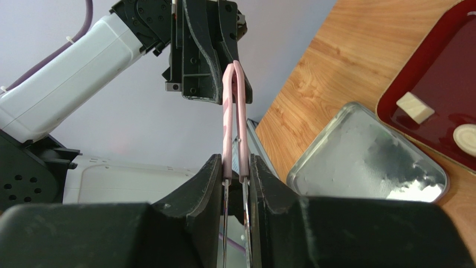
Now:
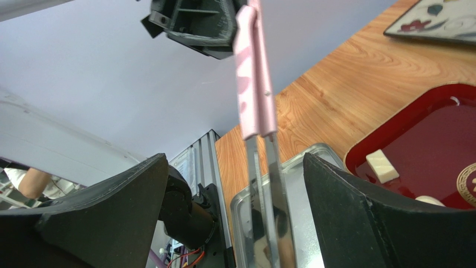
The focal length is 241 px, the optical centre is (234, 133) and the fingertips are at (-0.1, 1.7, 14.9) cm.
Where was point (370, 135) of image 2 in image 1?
[396, 79]
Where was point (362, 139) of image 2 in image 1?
[389, 86]
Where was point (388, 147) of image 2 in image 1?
[417, 86]
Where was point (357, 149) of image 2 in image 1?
[386, 97]
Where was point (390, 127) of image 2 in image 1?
[414, 65]
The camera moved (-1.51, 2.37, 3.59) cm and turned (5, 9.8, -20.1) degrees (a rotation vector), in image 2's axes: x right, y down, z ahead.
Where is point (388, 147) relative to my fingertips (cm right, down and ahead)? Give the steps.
In image 1: (417, 86)
Lens distortion: small
Corrected for the turn = (417, 86) rotated by (-5, -9.8, 20.1) degrees = (360, 163)
Disparity in x = 360 - 388 = -28 px
Pixels from centre = 360 - 234 = 126 px
Depth = (focal length · move right - pixels from centre · move ahead) / disparity = (241 · (-1.51) - 126 · 3.59) / (-28) = (-363.91 - 452.34) / (-28) = -816.25 / (-28) = 29.2 cm
Right of the camera ≈ 18.9 cm
Down from the camera ≈ 1.8 cm
From the fingertips = (right, down, depth) - fingertips = (18.9, 1.8, 29.2) - (-0.1, 1.7, 14.9) = (19.0, 0.1, 14.3) cm
Would the fingertips close on that exact spot? no
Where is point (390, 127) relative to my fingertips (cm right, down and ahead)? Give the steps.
In image 1: (414, 65)
Lens distortion: small
Corrected for the turn = (414, 65) rotated by (-5, -9.8, 20.1) degrees = (363, 144)
Disparity in x = 363 - 390 = -27 px
Pixels from centre = 363 - 234 = 129 px
Depth = (focal length · move right - pixels from centre · move ahead) / disparity = (241 · (-1.51) - 129 · 3.59) / (-27) = (-363.91 - 463.11) / (-27) = -827.02 / (-27) = 30.6 cm
Right of the camera ≈ 20.0 cm
Down from the camera ≈ -0.7 cm
From the fingertips = (right, down, depth) - fingertips = (20.0, -0.7, 30.6) - (-0.1, 1.7, 14.9) = (20.1, -2.4, 15.7) cm
Would the fingertips close on that exact spot? no
